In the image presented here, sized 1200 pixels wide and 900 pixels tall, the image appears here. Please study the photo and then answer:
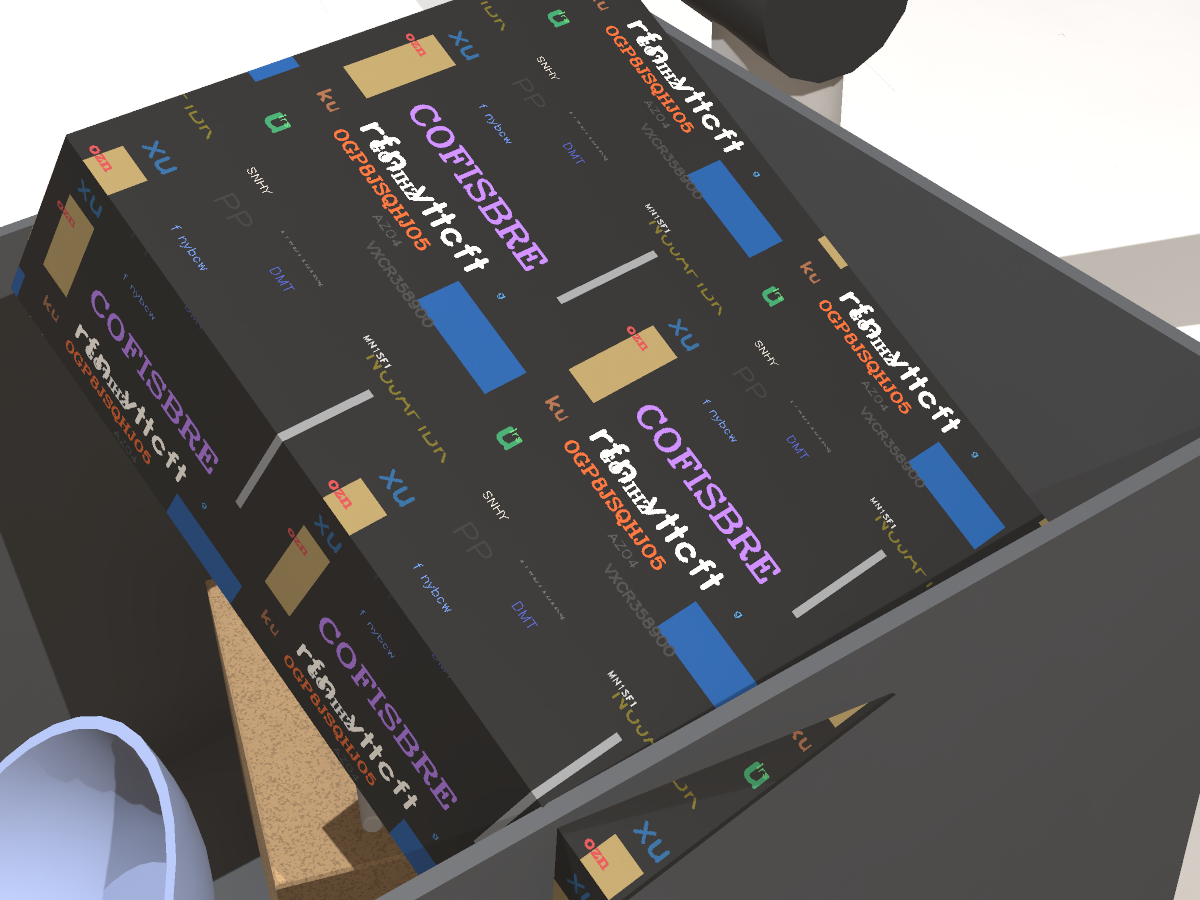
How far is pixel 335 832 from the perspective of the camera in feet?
1.767

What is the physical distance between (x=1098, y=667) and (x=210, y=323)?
227 millimetres

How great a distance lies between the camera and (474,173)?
0.453 metres

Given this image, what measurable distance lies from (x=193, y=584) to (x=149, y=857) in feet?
0.608

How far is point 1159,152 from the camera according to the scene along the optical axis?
988 millimetres

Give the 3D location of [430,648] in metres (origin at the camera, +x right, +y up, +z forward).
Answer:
(-0.033, -0.038, 0.390)

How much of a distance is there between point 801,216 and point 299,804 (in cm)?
20.7

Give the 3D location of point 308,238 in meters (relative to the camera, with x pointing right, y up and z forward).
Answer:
(-0.061, 0.044, 0.425)

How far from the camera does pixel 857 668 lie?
0.419m

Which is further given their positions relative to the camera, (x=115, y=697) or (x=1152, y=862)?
(x=115, y=697)

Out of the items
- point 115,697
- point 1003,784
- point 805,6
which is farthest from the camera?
point 805,6

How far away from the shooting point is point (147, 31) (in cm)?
110.8

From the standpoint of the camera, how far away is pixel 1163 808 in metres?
0.553

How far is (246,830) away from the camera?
663 millimetres

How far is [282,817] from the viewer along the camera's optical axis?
54.3 cm

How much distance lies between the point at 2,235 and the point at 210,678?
191 mm

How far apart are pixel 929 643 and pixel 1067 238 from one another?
0.537 meters

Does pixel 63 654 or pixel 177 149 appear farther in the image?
pixel 63 654

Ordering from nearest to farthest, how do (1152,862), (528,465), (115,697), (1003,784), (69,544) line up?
(528,465) < (1003,784) < (1152,862) < (69,544) < (115,697)

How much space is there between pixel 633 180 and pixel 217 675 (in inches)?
11.10

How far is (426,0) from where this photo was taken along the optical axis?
44.50 inches

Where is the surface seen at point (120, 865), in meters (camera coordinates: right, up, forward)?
(-0.113, -0.098, 0.480)
